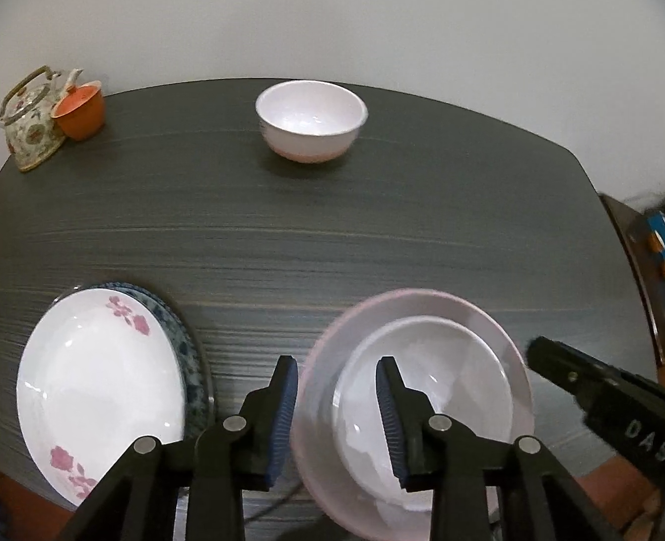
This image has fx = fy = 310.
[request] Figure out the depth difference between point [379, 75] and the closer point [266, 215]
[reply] 13.7 cm
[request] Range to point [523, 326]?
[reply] 27.0 cm
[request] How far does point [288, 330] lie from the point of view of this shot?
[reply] 23.8 cm
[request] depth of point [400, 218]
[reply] 30.9 cm
